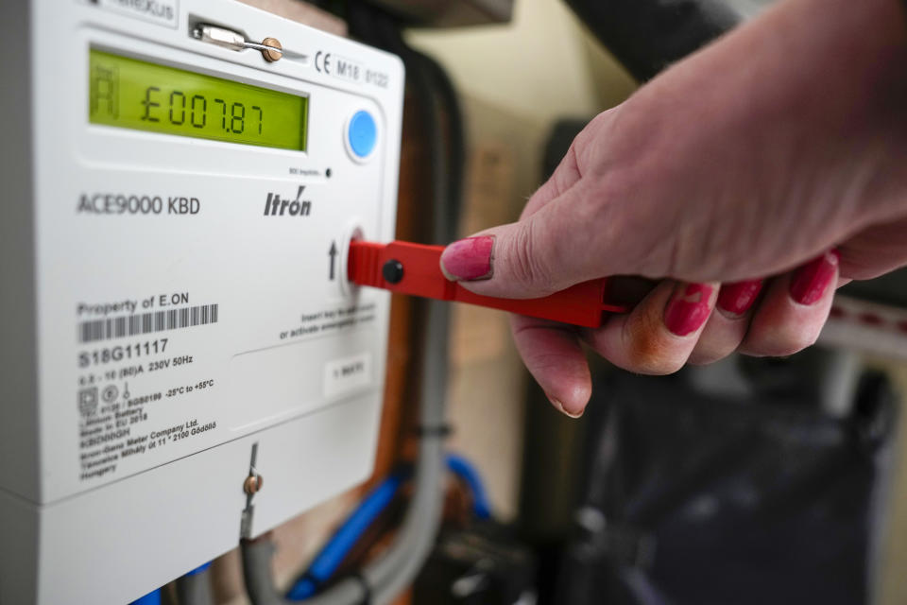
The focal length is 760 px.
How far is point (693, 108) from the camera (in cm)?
12.8
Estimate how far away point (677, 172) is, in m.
0.13
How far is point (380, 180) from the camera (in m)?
0.22
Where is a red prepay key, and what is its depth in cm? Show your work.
Position in the image: (436, 285)
Edge pixels: (349, 259), (624, 312)
Size in pixels = sqrt((624 - 349)**2 + (312 - 259)**2) = 280 px
Actual size ~ 7.2 cm
Depth = focal length * actual size / size in pixels = 760 * 7.2 / 280 = 19.5 cm
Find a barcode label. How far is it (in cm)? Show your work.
Position in the image: (146, 322)
Edge pixels: (78, 333), (216, 312)
Size in pixels = sqrt((216 - 78)**2 + (333 - 312)**2) = 140 px
Actual size ~ 3.0 cm
Depth = focal length * actual size / size in pixels = 760 * 3.0 / 140 = 16.3 cm
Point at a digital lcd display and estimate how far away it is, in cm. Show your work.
Position in the image: (192, 104)
Edge pixels: (90, 83), (307, 125)
Size in pixels = sqrt((307 - 90)**2 + (125 - 83)**2) = 221 px
Actual size ~ 4.8 cm
Depth = focal length * actual size / size in pixels = 760 * 4.8 / 221 = 16.5 cm
